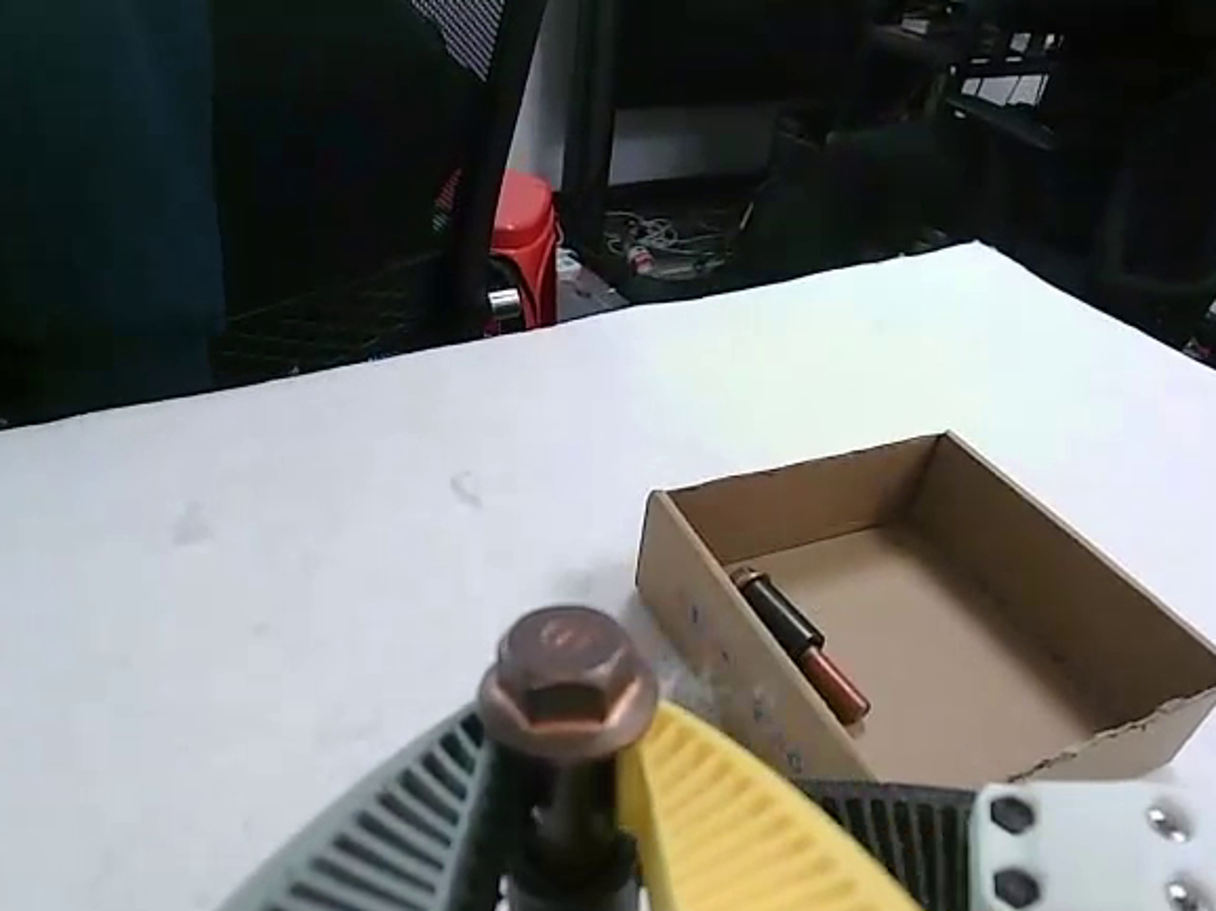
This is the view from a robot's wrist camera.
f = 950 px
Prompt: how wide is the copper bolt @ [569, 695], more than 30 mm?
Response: no

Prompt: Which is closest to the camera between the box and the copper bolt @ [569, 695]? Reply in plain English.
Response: The copper bolt.

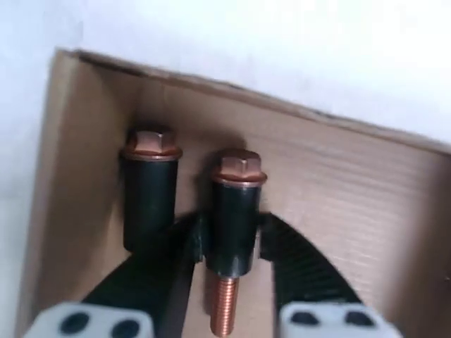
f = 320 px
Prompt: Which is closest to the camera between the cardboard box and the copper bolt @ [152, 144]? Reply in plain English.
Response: The copper bolt.

